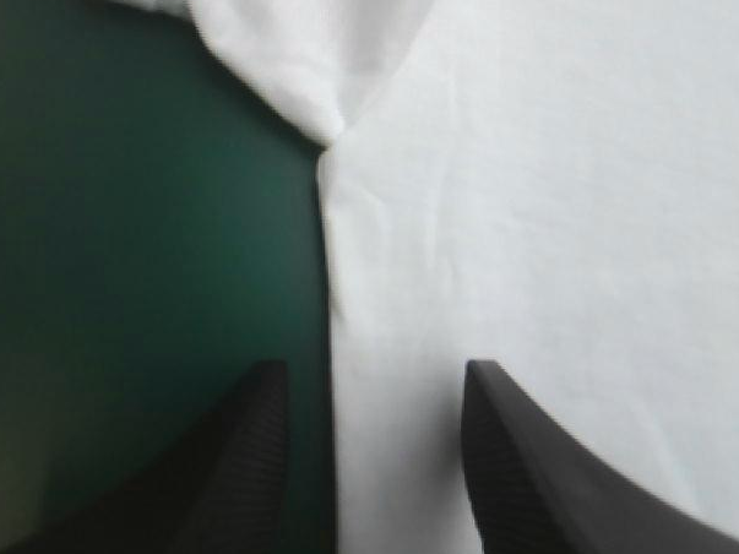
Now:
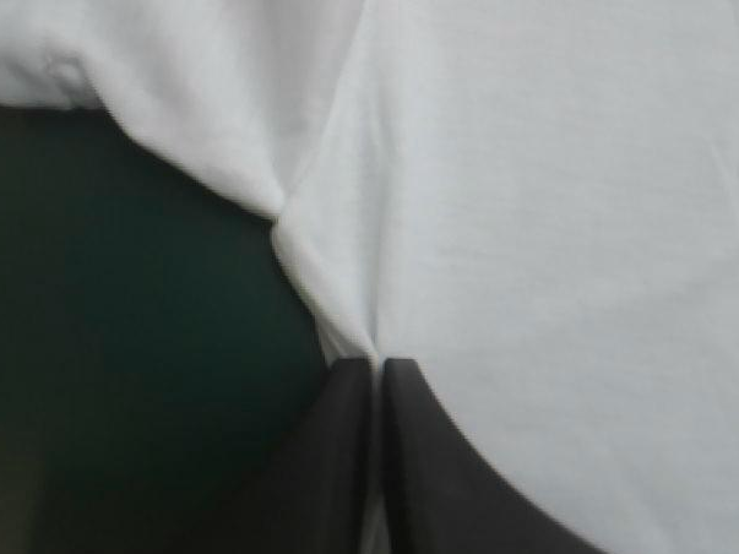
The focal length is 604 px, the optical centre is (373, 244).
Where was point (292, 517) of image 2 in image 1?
on the gripper
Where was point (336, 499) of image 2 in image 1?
on the gripper
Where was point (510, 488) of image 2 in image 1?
on the gripper
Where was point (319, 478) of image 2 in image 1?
on the gripper
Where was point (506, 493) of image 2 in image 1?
on the gripper
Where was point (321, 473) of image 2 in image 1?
on the gripper
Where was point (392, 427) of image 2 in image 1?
on the gripper
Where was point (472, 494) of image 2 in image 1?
on the gripper
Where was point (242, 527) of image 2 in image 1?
on the gripper
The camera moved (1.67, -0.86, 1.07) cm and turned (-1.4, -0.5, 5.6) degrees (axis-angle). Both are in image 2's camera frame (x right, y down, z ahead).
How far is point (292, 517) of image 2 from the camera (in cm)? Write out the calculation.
In image 1: it moves with the camera, so can't triangulate
Estimated depth ≈ 6.7 cm
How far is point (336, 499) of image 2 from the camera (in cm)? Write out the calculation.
In image 1: it moves with the camera, so can't triangulate
Estimated depth ≈ 7.2 cm
